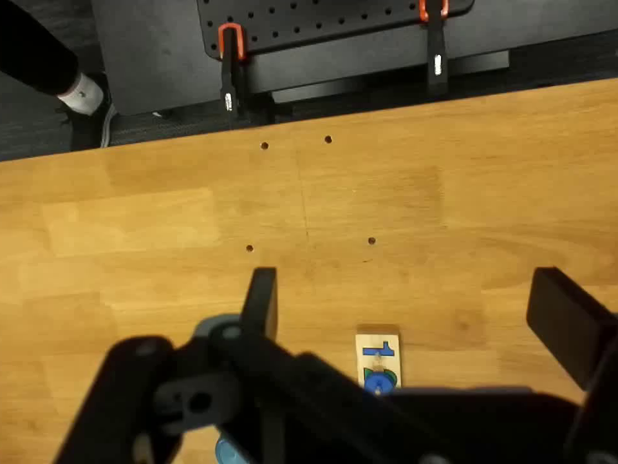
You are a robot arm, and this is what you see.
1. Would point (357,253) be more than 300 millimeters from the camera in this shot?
yes
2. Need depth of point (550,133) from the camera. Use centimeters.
It's 49.0 centimeters away.
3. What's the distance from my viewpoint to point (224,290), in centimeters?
63.9 centimeters or so.
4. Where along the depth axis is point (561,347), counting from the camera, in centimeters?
Estimated at 14.1 centimeters.
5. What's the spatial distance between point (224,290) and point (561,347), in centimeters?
Approximately 53.5 centimeters.
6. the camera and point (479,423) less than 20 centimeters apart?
yes
